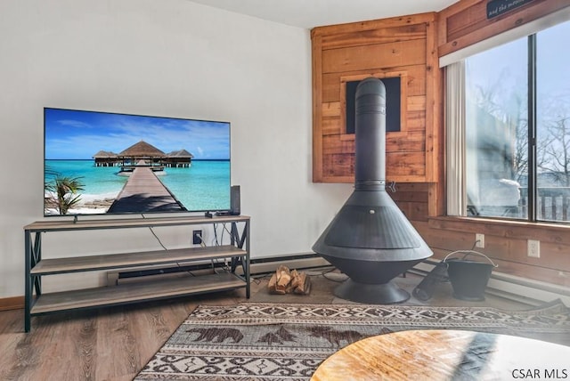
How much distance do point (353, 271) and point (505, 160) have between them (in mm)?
1540

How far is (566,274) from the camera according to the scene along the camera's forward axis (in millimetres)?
2309

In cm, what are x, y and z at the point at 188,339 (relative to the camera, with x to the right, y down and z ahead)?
(-54, 84, 194)

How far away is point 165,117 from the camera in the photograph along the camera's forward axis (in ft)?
8.92

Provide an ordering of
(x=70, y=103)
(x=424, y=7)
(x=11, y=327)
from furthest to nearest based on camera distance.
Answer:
(x=424, y=7) → (x=70, y=103) → (x=11, y=327)

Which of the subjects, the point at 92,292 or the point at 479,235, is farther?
the point at 479,235

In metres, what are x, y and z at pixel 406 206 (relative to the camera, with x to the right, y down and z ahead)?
(1.26, 0.16, 3.59)

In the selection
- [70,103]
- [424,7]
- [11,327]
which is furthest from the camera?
[424,7]

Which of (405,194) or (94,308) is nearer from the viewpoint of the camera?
(94,308)

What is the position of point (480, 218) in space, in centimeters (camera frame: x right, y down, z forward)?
(166, 24, 294)

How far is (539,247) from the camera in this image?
2.45 meters

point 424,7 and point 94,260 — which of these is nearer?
point 94,260

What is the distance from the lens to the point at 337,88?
136 inches

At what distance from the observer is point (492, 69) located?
2.85 metres

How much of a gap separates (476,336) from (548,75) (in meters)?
2.27

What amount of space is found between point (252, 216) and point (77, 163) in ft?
4.98

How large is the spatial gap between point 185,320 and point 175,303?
0.39 metres

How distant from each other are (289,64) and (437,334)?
2.99 m

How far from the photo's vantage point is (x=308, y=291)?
2.80 m

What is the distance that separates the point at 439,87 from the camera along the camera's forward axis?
319 cm

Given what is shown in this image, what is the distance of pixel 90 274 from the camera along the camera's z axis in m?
2.69

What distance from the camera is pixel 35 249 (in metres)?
2.28

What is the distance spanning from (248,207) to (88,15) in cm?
201
